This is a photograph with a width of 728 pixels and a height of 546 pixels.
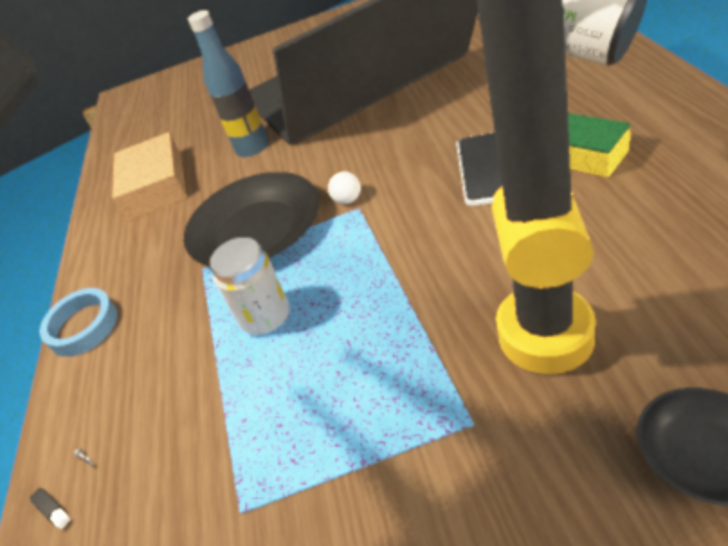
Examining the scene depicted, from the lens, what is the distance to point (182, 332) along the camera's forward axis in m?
0.736

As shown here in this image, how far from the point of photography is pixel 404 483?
551 millimetres

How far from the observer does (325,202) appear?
2.794 feet

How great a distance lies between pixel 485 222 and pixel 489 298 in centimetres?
12.0

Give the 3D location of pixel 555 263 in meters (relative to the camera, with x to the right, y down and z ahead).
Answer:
(0.149, -0.008, 0.501)

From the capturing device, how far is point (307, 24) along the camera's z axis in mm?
1308

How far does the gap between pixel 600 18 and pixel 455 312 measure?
1.018 feet

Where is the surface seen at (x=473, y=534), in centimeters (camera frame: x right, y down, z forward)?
(8.5, 20.6, 51.2)

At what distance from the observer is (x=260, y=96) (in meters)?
1.097

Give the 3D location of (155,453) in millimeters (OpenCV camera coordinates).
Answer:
(-214, 185, 624)

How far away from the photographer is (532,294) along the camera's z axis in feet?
1.793

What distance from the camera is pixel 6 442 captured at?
5.385ft

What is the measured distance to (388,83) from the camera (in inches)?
38.75

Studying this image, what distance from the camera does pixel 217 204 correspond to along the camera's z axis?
2.870 feet
